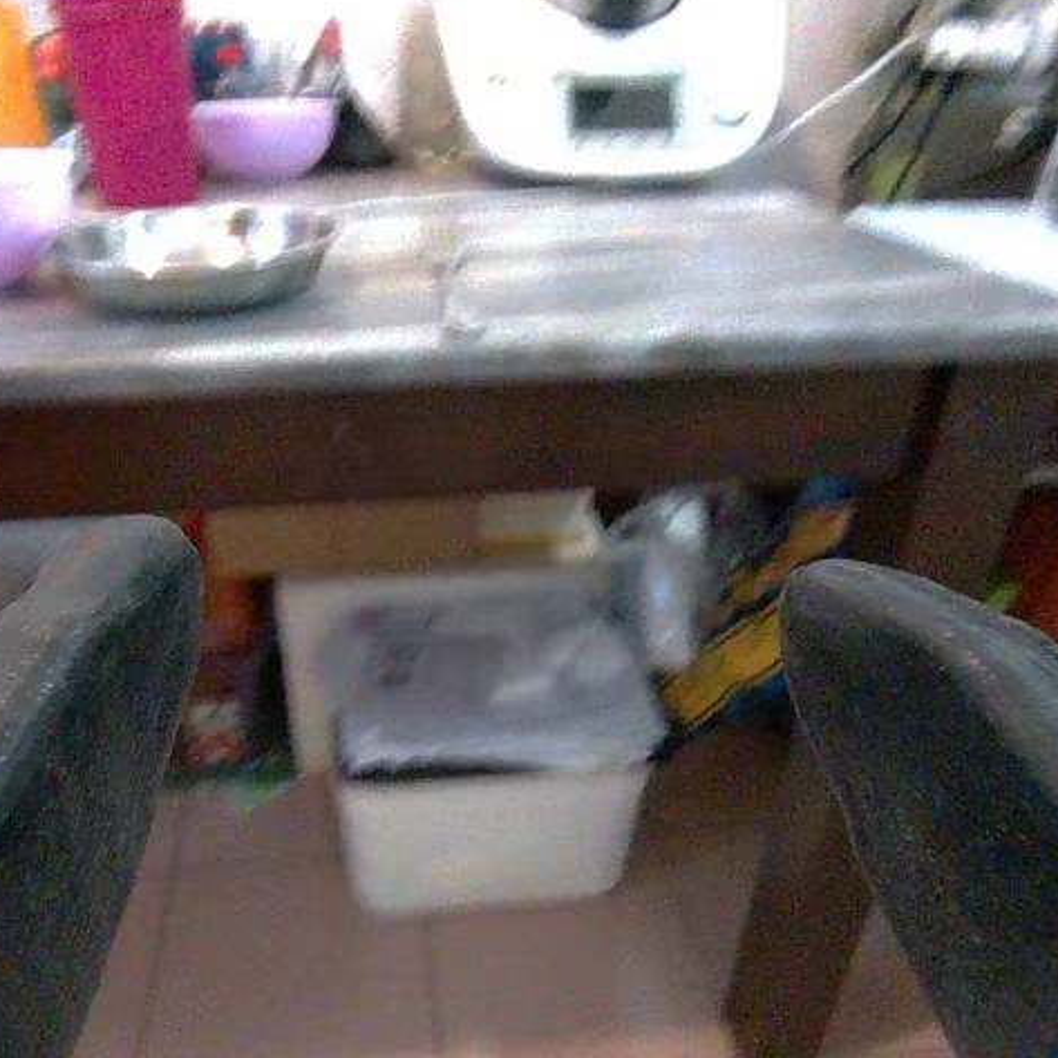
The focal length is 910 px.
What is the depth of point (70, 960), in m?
0.07
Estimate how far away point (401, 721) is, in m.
0.87
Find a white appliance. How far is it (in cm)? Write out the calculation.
Pixel: (562, 97)
Opposite edges: (452, 82), (781, 82)
Size in the image = 781 - 452 = 329 px
Real size ≈ 27.7 cm
Distance from the camera = focal length · real size / size in the image = 910 · 27.7 / 329 = 76.6 cm
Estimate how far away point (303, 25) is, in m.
0.89
